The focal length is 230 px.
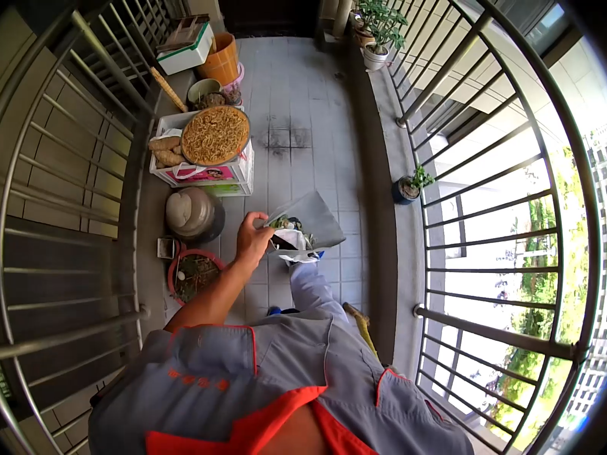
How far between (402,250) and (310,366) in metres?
1.155

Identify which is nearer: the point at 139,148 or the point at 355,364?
the point at 355,364

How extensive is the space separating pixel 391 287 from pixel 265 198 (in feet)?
3.197

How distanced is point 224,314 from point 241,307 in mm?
969

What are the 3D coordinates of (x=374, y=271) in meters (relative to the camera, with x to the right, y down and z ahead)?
(0.468, 0.284, 1.463)

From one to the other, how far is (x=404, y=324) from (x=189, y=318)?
1.209m

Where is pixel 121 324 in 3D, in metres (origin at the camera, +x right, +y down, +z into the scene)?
(-0.997, 0.544, 0.913)

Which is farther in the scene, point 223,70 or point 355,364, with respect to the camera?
point 223,70

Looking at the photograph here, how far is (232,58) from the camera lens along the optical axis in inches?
50.30

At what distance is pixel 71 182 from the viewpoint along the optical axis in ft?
3.715

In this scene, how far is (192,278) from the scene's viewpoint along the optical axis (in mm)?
1140

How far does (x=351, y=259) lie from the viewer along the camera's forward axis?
152.8cm

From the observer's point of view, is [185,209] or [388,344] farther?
[388,344]

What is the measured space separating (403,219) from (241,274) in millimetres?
1092

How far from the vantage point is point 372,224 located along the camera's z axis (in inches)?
58.18

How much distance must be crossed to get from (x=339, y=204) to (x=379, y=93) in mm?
878

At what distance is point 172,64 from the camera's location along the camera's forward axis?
1243 mm

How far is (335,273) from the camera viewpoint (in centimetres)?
149.0

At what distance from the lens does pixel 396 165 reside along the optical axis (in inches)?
52.51

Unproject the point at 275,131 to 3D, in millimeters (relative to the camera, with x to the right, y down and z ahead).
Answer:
(-194, -691, 1570)

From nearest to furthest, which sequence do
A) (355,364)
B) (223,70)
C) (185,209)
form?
(355,364)
(185,209)
(223,70)

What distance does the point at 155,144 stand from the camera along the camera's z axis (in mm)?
905

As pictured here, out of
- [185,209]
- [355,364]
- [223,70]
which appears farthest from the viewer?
[223,70]
